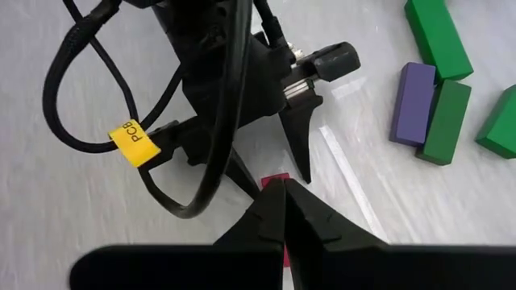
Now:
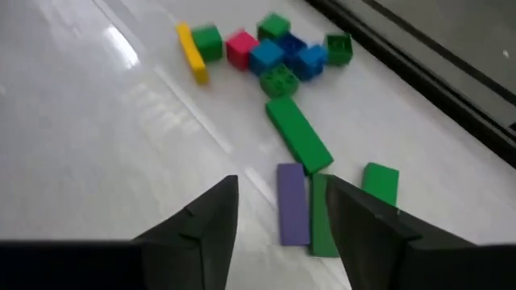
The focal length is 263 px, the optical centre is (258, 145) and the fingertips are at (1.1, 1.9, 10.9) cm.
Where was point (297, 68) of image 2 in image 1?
out of view
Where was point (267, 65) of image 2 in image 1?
out of view
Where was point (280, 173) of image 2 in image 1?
[408, 71]
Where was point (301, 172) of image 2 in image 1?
[432, 75]
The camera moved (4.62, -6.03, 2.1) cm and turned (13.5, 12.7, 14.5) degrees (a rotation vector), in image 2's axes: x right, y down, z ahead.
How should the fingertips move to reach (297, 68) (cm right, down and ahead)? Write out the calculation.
Match in image 1: out of view, so can't triangulate
Depth by eye ≈ 30.8 cm
Right of the camera = (x - centre x) * depth / focal length = (297 - 258) * 30.8 / 263 = 4.6 cm
Down from the camera = (y - centre y) * depth / focal length = (68 - 145) * 30.8 / 263 = -9.0 cm
Offset = (right, down, depth) - fingertips = (4.6, -9.0, 30.8) - (1.1, 1.9, 10.9) = (3.5, -10.9, 19.9) cm
Is that point where the fingertips would close? no
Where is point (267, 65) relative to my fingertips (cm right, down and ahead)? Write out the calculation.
Match in image 1: out of view, so can't triangulate
Depth by eye ≈ 29.1 cm
Right of the camera = (x - centre x) * depth / focal length = (267 - 258) * 29.1 / 263 = 1.0 cm
Down from the camera = (y - centre y) * depth / focal length = (65 - 145) * 29.1 / 263 = -8.9 cm
Offset = (right, down, depth) - fingertips = (1.0, -8.9, 29.1) - (1.1, 1.9, 10.9) = (-0.1, -10.8, 18.2) cm
Is that point where the fingertips would close? no
